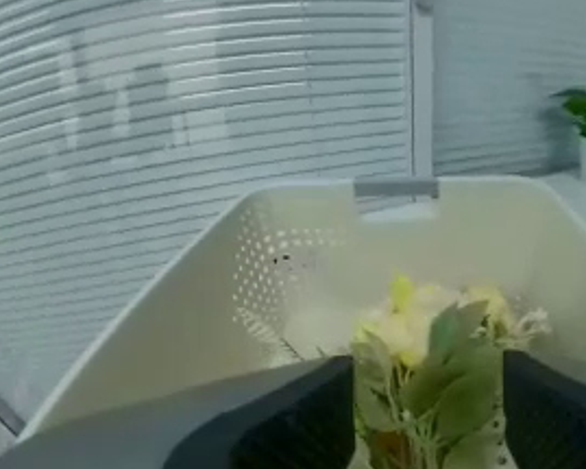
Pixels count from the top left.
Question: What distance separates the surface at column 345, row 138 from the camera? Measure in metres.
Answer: 0.485

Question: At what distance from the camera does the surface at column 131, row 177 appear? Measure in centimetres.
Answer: 49.4

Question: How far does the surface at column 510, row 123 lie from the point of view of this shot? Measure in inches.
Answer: 19.2

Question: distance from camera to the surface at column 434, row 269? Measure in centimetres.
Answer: 27.5

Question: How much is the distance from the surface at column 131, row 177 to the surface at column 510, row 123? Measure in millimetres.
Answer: 637

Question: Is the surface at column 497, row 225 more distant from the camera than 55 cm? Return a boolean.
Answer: False

